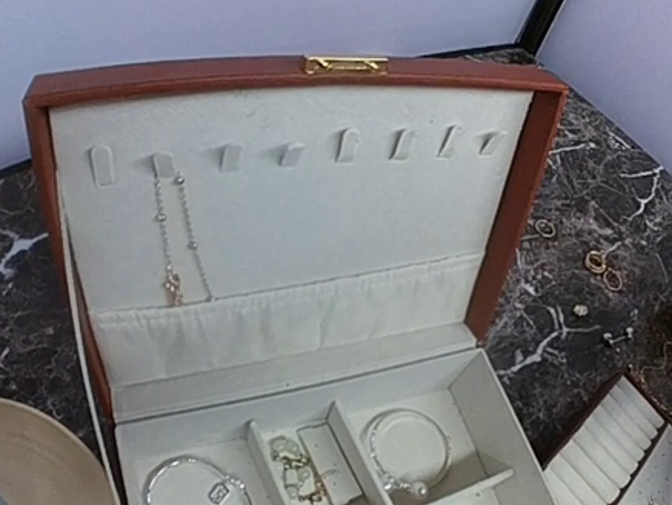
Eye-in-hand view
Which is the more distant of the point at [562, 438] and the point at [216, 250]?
The point at [562, 438].
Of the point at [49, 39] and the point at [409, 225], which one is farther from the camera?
The point at [49, 39].
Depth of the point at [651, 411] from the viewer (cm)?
35.9 cm.
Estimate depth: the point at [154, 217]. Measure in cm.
21.4 cm.
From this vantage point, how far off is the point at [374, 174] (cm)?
24.1 cm.
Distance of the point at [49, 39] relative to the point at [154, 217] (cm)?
28.4 cm.
